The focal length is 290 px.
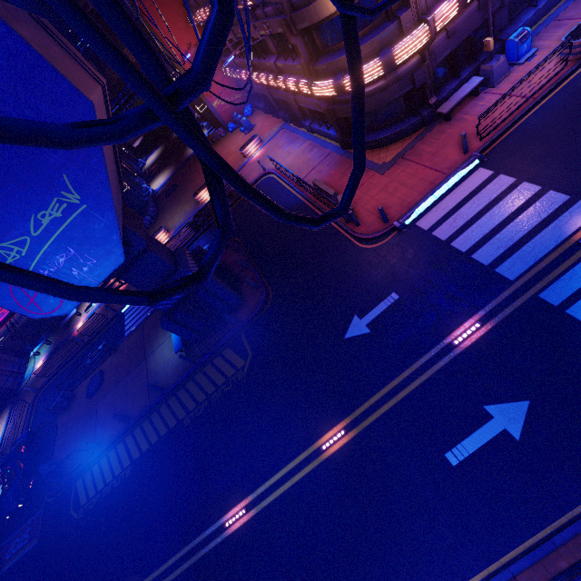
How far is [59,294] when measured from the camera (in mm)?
1680

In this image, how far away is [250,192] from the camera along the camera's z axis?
1543 millimetres

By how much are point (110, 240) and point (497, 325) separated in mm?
13654

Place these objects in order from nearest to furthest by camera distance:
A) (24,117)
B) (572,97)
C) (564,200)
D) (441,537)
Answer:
(24,117) → (441,537) → (564,200) → (572,97)

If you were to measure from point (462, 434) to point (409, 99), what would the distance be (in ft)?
52.7

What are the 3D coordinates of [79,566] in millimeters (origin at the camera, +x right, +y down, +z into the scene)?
(-10637, 13886, 14641)

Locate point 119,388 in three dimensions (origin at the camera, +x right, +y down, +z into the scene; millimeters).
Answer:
(-11836, 6813, 20094)

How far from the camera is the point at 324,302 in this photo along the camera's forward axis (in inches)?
567

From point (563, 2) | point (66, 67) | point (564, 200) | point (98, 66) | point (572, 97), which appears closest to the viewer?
point (66, 67)

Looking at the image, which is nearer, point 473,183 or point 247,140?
point 473,183

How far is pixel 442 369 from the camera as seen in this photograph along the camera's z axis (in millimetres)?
10188

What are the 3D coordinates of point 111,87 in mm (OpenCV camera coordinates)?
(-17898, -20255, 29000)

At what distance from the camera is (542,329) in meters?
9.22

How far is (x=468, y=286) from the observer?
11.1 m

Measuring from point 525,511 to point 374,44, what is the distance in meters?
18.1

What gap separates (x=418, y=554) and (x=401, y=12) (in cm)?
2000

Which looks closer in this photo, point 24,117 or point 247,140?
point 24,117

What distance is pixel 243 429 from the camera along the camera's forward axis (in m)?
13.3

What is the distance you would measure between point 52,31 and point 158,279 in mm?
10668

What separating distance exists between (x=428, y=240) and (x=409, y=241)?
784 millimetres

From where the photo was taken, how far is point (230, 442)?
13.4 meters

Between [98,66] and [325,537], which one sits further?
[98,66]

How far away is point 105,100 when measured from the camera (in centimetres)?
1228
